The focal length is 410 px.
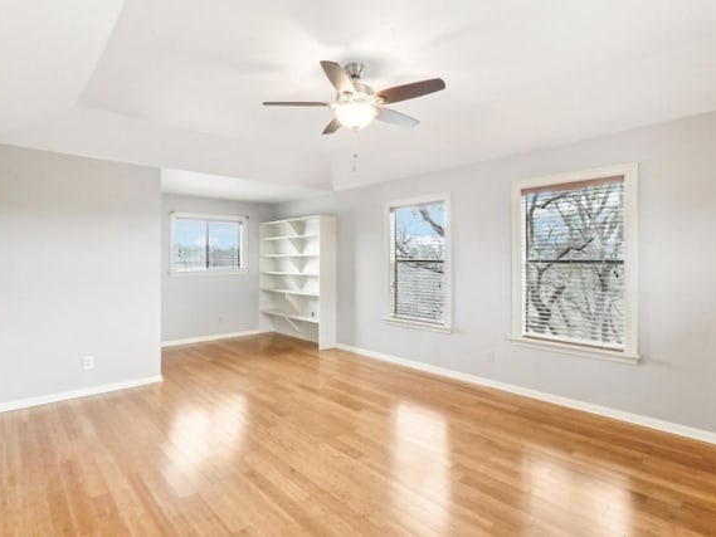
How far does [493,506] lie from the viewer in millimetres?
2253

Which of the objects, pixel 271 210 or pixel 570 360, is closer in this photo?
pixel 570 360

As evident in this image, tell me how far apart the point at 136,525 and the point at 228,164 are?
3688 mm

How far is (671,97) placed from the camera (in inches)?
118

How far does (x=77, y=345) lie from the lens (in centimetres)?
397

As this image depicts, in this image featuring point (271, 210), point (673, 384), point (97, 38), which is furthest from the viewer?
point (271, 210)

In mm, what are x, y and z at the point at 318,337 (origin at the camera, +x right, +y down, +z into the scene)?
(-607, 1069, 6266)

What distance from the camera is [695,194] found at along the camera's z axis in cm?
311

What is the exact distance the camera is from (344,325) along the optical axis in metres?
6.09

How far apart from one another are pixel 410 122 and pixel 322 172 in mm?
2827

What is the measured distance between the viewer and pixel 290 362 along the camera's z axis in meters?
5.37

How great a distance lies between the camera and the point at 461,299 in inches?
182

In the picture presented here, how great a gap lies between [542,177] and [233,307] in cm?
523

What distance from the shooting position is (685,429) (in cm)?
315

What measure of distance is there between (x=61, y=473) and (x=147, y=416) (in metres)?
0.93

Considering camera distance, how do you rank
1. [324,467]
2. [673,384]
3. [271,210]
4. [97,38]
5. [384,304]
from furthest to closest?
1. [271,210]
2. [384,304]
3. [673,384]
4. [324,467]
5. [97,38]

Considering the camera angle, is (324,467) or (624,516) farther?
(324,467)

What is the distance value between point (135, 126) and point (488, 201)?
356cm

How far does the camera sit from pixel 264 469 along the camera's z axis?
263 centimetres

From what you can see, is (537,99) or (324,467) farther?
(537,99)

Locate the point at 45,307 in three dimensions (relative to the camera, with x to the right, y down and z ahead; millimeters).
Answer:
(-2957, 369, 3785)

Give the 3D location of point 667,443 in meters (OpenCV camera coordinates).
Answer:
(2.27, 1.29, 3.03)

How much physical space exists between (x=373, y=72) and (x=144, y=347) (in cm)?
363
